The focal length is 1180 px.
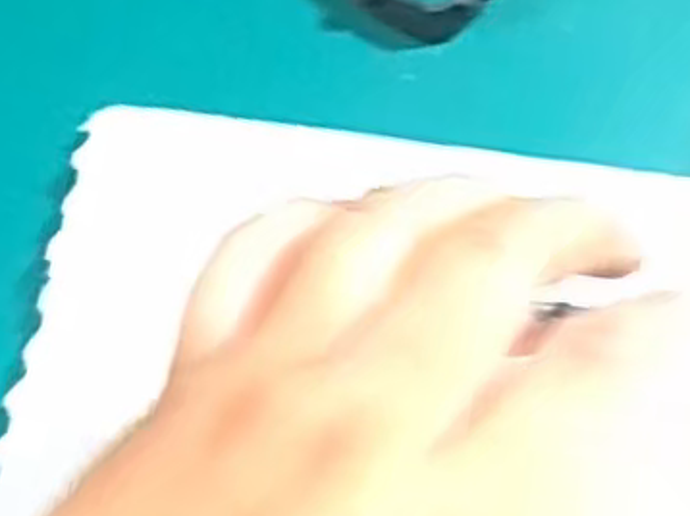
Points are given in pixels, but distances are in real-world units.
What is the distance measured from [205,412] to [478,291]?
0.05 m

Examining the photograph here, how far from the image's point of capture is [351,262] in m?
0.20

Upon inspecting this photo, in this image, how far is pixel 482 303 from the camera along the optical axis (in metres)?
0.19

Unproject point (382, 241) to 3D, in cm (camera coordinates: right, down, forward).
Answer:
(0.6, -0.3, 19.8)

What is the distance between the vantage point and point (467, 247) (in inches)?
7.76

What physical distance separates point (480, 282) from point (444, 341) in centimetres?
1.2

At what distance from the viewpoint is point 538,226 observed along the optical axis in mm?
201

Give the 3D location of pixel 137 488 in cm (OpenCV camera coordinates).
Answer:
(-3.2, 3.6, 19.1)

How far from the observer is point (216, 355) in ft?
0.65

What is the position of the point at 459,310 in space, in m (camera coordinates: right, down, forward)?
(0.019, 0.009, 0.191)

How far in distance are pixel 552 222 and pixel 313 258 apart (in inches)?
1.65

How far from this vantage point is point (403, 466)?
0.18 metres

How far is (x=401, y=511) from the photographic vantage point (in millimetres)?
175

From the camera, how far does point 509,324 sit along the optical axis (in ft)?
0.62

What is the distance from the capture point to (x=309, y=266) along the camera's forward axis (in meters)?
0.20

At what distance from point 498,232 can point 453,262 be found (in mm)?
10

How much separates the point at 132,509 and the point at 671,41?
0.716ft

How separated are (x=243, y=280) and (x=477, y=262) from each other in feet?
0.13
